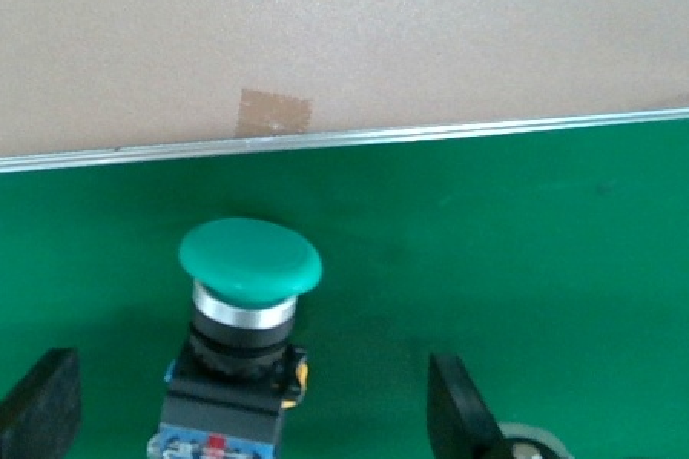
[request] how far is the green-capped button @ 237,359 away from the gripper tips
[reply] About 9 mm
